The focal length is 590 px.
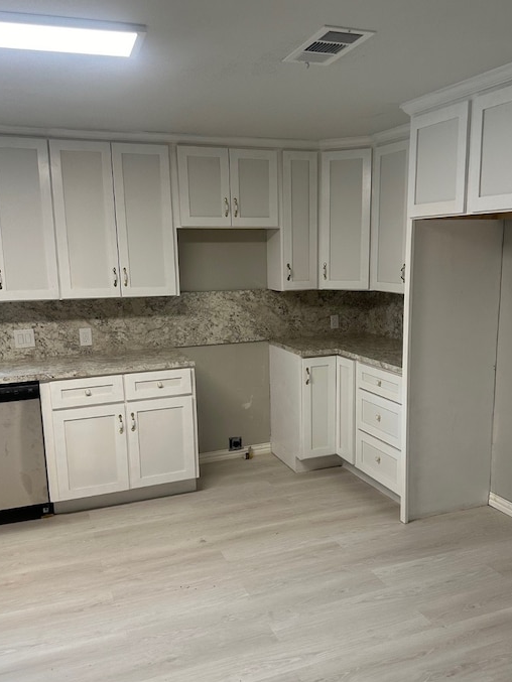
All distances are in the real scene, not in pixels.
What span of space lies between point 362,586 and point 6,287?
106 inches

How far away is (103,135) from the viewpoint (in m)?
3.76

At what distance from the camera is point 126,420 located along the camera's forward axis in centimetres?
373

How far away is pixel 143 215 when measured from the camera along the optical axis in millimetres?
3927

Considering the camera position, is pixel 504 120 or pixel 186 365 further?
pixel 186 365

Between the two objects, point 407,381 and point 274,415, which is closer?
point 407,381

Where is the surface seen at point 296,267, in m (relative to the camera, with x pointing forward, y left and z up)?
(4.30, -0.30, 0.53)

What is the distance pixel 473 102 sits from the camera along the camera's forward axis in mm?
2752

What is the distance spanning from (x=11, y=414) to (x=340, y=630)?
2184mm

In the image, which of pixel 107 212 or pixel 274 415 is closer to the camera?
pixel 107 212

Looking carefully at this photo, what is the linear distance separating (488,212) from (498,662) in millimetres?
1889

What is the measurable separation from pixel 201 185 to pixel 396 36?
205 centimetres

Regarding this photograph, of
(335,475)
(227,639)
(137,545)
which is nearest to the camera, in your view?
(227,639)

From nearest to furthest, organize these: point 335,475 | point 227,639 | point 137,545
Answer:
point 227,639 → point 137,545 → point 335,475

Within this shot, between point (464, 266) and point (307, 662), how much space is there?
7.35 ft

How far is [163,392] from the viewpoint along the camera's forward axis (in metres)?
3.80

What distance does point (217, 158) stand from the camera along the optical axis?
13.2 ft

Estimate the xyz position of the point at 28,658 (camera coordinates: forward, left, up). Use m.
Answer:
(2.38, 0.92, -1.28)

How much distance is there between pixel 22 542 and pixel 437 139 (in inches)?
123

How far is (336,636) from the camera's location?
7.99 ft

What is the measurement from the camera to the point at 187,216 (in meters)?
4.01

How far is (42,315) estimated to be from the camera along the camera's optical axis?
4060 millimetres

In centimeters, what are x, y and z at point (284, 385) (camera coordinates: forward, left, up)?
(438, -21, -33)
